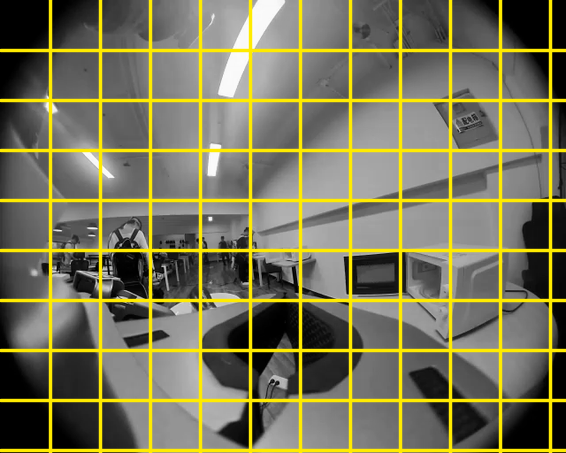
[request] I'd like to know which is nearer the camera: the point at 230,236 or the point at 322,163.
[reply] the point at 322,163
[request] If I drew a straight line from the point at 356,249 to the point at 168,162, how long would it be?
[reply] 4.69 metres
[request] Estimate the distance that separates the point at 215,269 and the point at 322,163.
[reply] 5.54 metres
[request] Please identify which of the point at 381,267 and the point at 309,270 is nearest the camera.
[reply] the point at 381,267
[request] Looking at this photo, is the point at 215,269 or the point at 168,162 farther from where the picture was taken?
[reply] the point at 215,269
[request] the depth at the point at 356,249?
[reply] 1.69 metres
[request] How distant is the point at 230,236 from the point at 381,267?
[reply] 5.93 metres
